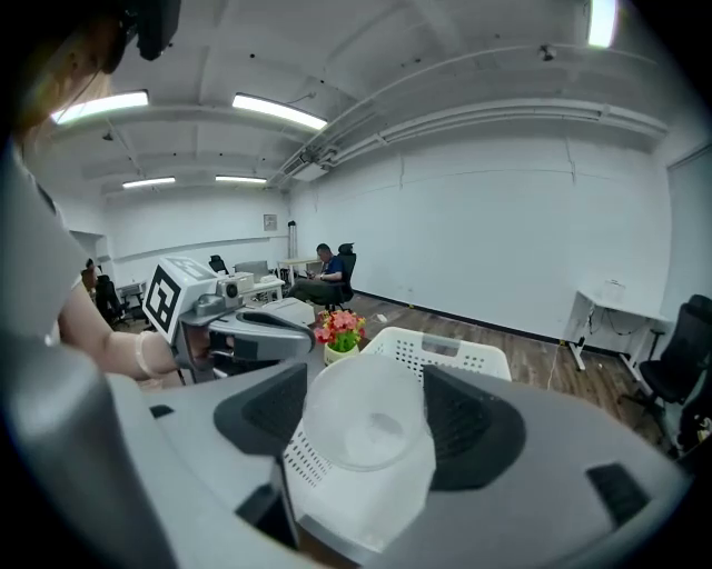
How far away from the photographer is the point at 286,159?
3491mm

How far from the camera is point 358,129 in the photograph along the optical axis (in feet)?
7.853

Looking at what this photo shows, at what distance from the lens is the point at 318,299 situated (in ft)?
6.798

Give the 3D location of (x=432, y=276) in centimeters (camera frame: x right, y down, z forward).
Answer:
(105.4, -11.3, 248.9)

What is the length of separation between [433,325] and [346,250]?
1.657 m

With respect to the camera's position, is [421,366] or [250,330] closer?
[250,330]

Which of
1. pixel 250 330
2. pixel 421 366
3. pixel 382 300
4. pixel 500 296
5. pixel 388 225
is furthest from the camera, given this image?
pixel 382 300

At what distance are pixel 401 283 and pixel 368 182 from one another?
2.025 meters

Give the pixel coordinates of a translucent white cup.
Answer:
(366, 451)

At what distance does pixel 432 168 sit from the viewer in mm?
2119

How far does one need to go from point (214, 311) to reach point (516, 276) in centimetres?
257.2

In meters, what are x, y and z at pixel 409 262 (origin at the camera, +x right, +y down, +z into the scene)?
(0.758, -0.343, 2.710)

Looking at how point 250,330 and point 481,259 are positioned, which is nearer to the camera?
point 250,330

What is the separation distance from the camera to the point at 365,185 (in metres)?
3.004

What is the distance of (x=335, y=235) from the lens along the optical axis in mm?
3864

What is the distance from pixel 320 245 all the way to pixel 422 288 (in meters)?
1.713

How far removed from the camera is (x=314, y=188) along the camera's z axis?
415.2 cm

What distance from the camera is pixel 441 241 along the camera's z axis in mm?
2288
